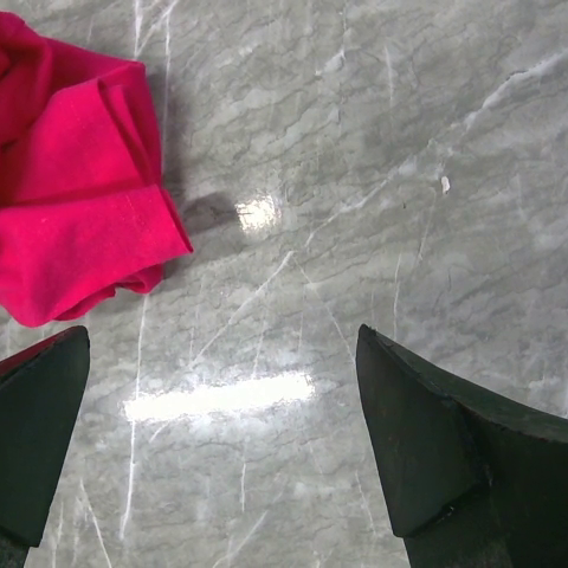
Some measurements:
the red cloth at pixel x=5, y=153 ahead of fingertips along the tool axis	13 centimetres
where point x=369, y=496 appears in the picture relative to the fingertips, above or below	below
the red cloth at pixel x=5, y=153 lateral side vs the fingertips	left
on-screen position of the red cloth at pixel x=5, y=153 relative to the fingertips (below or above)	above
